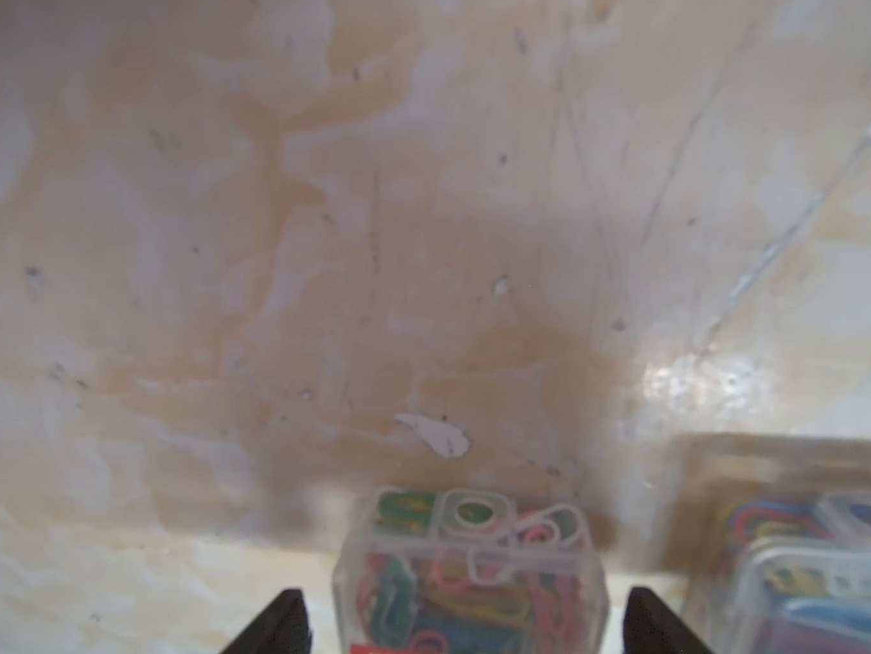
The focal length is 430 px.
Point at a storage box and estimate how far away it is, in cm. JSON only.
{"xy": [470, 578], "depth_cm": 7.9}
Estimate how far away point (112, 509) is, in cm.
10.8
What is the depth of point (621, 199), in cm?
7.1
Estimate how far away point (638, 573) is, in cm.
10.4
